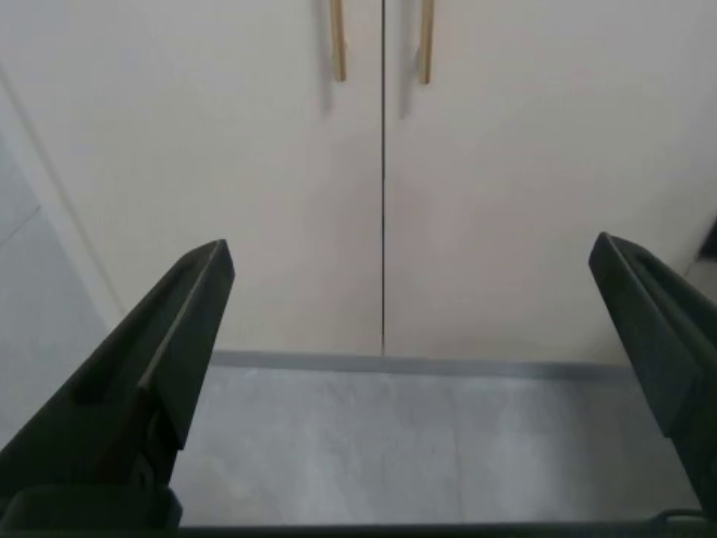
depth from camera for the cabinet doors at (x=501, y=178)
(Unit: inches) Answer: 21.8
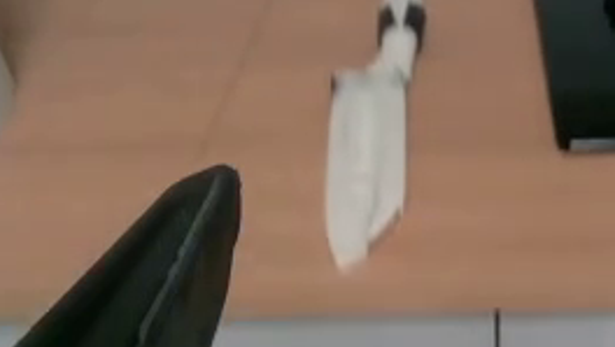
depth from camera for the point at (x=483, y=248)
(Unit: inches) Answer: 13.5
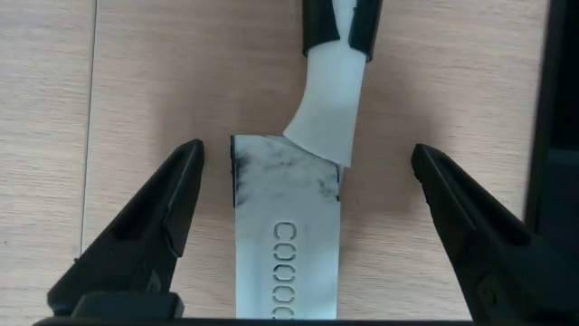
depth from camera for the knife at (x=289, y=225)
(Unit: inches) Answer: 5.0
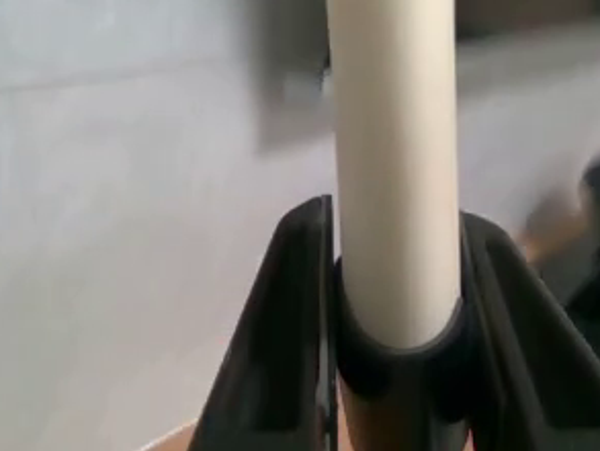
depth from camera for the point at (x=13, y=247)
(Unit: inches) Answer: 22.7
